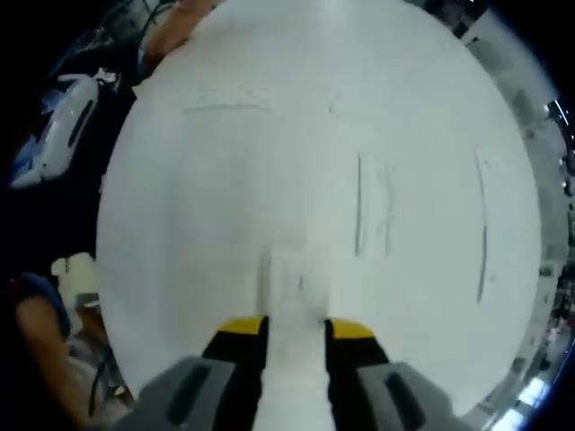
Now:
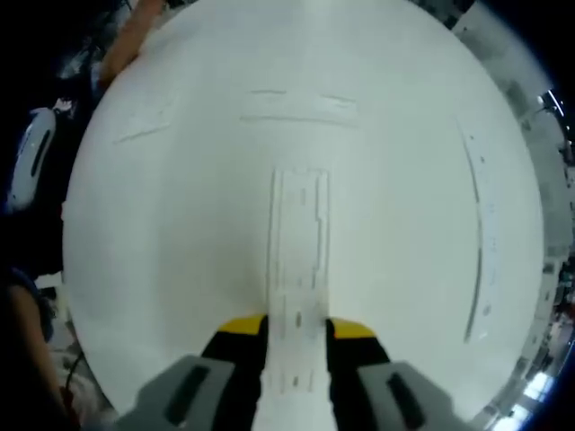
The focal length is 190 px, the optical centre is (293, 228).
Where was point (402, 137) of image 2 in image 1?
[433, 144]
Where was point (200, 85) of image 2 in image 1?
[283, 80]
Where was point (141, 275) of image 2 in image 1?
[233, 233]
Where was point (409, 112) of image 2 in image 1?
[436, 125]
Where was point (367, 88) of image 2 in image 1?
[409, 105]
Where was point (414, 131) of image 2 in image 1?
[440, 140]
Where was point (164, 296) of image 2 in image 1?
[261, 252]
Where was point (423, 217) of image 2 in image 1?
[447, 199]
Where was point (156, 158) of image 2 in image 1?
[252, 132]
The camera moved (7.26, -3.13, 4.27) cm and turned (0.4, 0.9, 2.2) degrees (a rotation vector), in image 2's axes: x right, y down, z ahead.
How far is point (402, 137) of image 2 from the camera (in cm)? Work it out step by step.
In image 1: (433, 144)
Lens distortion: too large to triangulate
Estimated depth ≈ 13.4 cm
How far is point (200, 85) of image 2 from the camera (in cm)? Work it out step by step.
In image 1: (283, 80)
Lens distortion: too large to triangulate
Estimated depth ≈ 13.3 cm
